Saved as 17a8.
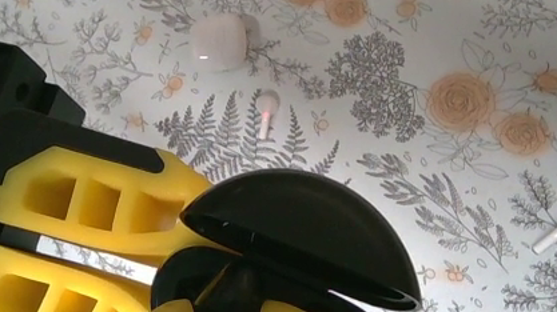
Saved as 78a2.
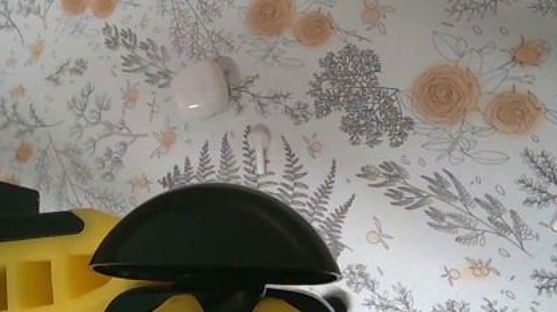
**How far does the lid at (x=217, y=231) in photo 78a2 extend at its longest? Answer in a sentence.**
My estimate is 39 mm.

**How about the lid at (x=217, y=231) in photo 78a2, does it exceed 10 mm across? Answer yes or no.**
Yes.

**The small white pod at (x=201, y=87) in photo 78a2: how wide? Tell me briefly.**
Somewhere near 45 mm.

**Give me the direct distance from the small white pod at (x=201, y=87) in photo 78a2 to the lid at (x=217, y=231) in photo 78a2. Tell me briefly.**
About 320 mm.

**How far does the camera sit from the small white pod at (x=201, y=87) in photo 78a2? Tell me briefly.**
Estimated at 406 mm.

